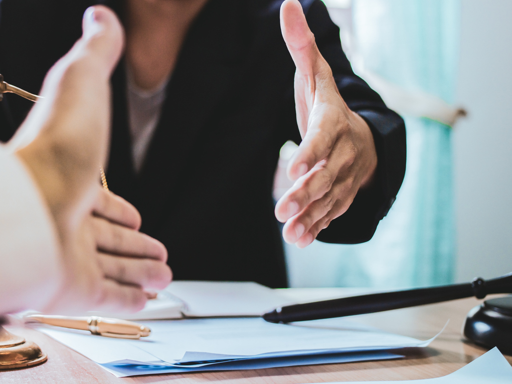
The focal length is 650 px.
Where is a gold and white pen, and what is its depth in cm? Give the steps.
Position in the image: (94, 326)
Endpoints: (25, 317), (151, 331)
Apparent size = √((151 - 25)² + (331 - 317)²) = 127 px
Real size ≈ 10.1 cm
Depth = focal length × real size / apparent size = 650 × 10.1 / 127 = 51.7 cm
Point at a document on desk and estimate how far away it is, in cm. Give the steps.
Position in the image: (234, 346)
Endpoints: (42, 331), (429, 340)
Apparent size = √((429 - 42)² + (340 - 331)²) = 387 px
Real size ≈ 30.3 cm
Depth = focal length × real size / apparent size = 650 × 30.3 / 387 = 50.9 cm
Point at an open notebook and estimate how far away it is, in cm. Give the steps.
Position in the image: (207, 302)
Endpoints: (87, 313), (294, 302)
Apparent size = √((294 - 87)² + (313 - 302)²) = 207 px
Real size ≈ 21.2 cm
Depth = focal length × real size / apparent size = 650 × 21.2 / 207 = 66.6 cm
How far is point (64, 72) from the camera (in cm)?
31.6
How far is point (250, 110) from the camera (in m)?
0.899
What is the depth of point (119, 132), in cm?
85.4
